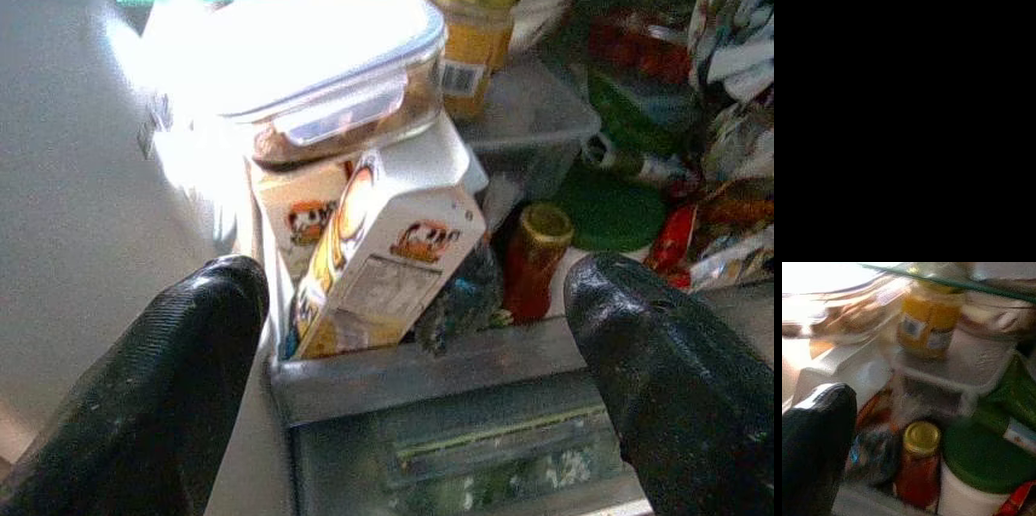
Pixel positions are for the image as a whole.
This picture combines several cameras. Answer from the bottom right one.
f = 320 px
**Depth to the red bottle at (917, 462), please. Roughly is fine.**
roughly 0.32 m

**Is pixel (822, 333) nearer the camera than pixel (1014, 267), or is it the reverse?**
pixel (1014, 267)

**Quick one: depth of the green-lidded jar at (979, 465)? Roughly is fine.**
roughly 0.30 m

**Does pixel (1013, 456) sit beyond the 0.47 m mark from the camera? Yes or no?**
no

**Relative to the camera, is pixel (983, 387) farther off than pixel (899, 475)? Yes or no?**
no

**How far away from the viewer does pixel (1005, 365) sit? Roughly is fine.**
roughly 0.32 m

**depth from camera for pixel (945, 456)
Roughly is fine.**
roughly 0.32 m

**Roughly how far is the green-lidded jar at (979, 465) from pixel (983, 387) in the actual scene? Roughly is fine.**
roughly 0.08 m

